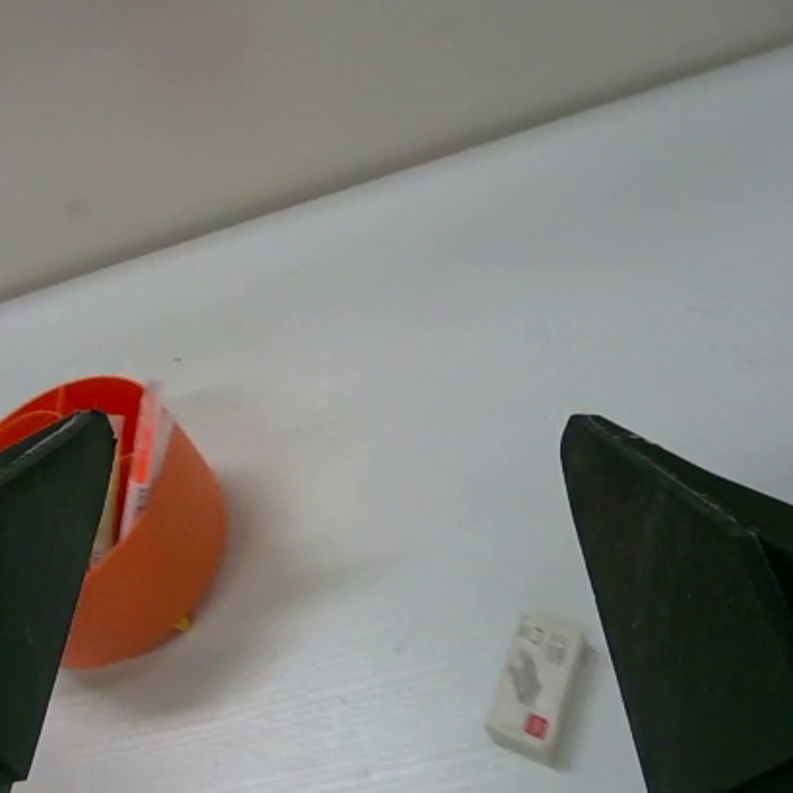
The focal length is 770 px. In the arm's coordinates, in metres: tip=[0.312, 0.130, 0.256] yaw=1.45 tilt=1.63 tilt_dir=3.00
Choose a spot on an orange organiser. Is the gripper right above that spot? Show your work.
Orange organiser: at (140, 594)
Going straight down, the gripper lands at: (542, 779)
Error right in the image ~ -0.172 m
Error up in the image ~ 0.080 m
Image right, in the arm's axes = (cos(yaw), sin(yaw)) = (cos(1.45), sin(1.45)) = (0.121, 0.993)
Image up, in the arm's axes = (-sin(yaw), cos(yaw)) = (-0.993, 0.121)
Move = error right * image right + error up * image up = -0.172 * (0.121, 0.993) + 0.080 * (-0.993, 0.121) = (-0.100, -0.161) m
New position = tip + move = (0.312, 0.130) + (-0.100, -0.161) = (0.212, -0.031) m
Length of the move = sqrt((-0.100)**2 + (-0.161)**2) = 0.190 m
Lined up (within 0.02 m)? 0.190 >= 0.02, so no
